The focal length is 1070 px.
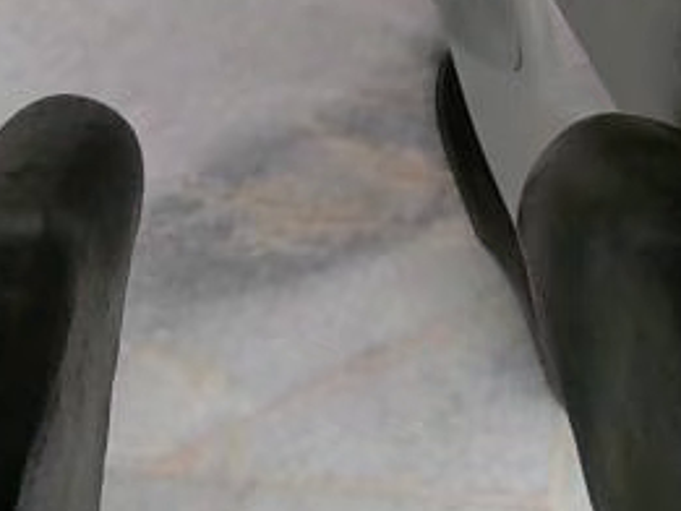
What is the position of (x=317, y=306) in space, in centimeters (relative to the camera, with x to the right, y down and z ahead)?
(-1.2, 2.4, 53.4)

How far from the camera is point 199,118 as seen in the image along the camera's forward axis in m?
0.52

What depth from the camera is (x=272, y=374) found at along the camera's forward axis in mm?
541

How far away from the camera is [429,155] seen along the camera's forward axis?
1.702ft

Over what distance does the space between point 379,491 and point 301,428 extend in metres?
0.05

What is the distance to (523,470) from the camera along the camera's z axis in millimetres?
546

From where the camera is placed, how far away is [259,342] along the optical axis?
21.18 inches

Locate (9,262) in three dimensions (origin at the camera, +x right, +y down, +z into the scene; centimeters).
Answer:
(-2.2, 0.0, 7.0)

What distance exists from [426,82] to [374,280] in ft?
0.33

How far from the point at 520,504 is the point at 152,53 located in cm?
28.8

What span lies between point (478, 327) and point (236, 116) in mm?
157

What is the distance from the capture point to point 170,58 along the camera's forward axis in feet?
1.68

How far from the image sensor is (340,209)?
525 millimetres

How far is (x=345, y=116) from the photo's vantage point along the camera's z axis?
0.52 metres

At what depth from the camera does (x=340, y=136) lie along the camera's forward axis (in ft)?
1.70

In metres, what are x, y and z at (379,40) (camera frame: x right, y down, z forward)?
(0.019, -0.104, 0.509)
